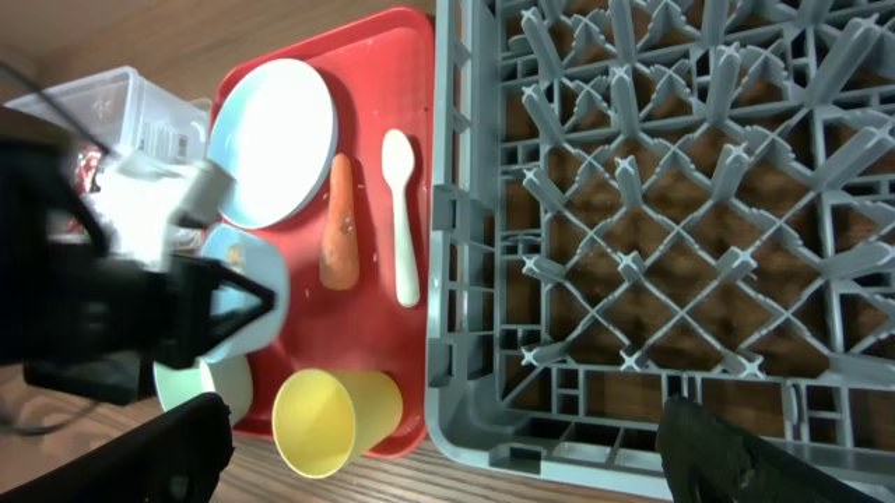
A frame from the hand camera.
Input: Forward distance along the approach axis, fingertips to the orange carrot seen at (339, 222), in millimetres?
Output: 308 mm.
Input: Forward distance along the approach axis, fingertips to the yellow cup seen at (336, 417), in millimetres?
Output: 213 mm.
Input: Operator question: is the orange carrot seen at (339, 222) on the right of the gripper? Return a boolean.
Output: False
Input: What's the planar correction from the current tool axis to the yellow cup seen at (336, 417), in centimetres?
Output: Left by 9.0 cm, then down by 21.1 cm.
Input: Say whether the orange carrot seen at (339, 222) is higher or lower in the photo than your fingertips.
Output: Higher.
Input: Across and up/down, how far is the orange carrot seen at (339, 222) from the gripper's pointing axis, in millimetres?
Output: Left by 95 mm, then down by 75 mm.
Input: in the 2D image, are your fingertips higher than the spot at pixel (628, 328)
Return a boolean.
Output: False.
